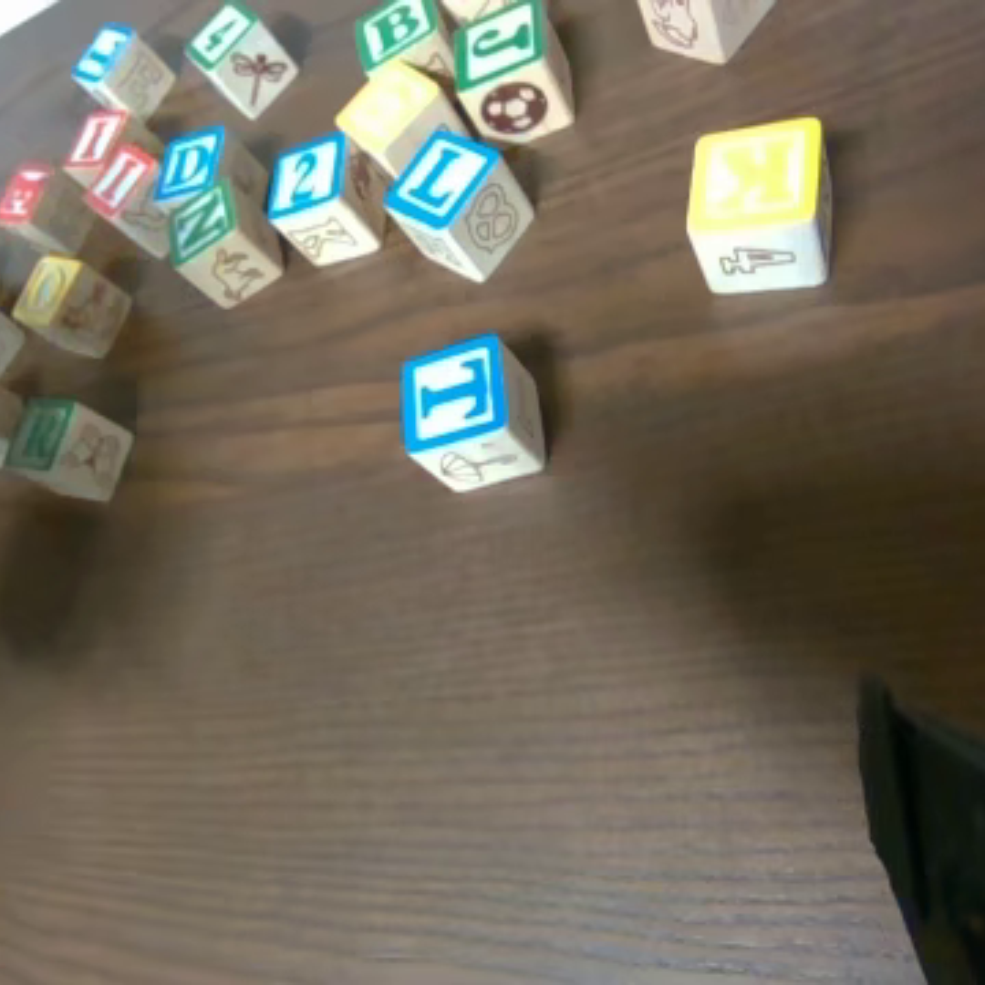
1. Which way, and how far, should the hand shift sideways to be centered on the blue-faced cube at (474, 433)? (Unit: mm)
21 millimetres to the right
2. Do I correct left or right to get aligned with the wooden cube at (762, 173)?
right
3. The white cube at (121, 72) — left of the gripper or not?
yes
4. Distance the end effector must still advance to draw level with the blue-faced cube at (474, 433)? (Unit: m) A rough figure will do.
0.15 metres
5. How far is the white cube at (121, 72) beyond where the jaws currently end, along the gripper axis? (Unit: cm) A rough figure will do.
38 centimetres
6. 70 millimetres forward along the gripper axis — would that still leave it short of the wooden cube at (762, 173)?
yes
